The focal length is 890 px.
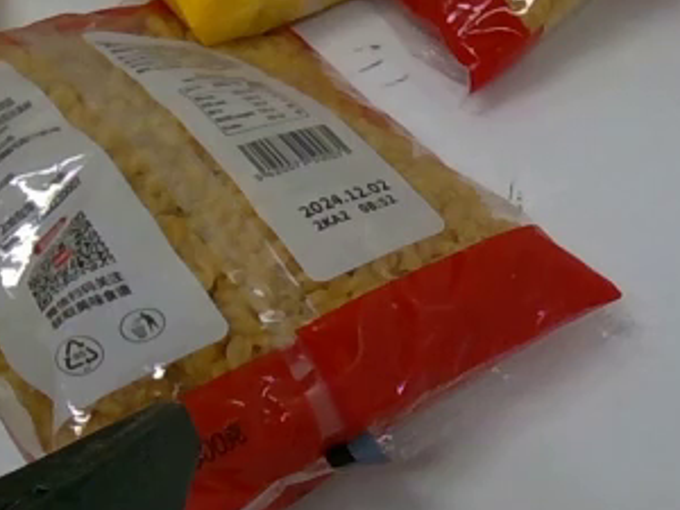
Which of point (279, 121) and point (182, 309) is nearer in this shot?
point (182, 309)

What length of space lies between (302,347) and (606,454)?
0.100 m

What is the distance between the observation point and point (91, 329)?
0.747ft

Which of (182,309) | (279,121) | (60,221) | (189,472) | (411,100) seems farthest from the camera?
(411,100)

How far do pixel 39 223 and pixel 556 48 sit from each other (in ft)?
0.717

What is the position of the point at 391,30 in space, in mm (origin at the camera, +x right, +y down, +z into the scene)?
(22, -94, 379)

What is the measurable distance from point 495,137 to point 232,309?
149 mm

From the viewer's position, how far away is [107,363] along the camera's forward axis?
8.73 inches

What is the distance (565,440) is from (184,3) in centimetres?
21.3

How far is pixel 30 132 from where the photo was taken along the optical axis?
278 millimetres

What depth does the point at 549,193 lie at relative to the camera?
1.055 feet

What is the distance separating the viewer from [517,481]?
256mm

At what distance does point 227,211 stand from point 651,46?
0.695 feet

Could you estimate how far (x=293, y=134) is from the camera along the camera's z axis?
0.917 ft

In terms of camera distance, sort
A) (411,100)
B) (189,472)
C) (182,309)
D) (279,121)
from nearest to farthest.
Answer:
(189,472) → (182,309) → (279,121) → (411,100)

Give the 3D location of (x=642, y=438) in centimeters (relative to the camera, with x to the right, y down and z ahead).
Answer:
(9.2, 5.6, 26.0)

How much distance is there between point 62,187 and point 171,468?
0.449ft

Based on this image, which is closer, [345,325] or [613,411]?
[345,325]

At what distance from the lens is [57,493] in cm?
10.8

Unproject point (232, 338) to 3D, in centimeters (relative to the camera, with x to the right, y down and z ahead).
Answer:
(-2.6, 2.1, 22.9)

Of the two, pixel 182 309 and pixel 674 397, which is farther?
pixel 674 397

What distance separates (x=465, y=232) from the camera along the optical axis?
0.263 meters

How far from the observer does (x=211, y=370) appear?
0.735 ft
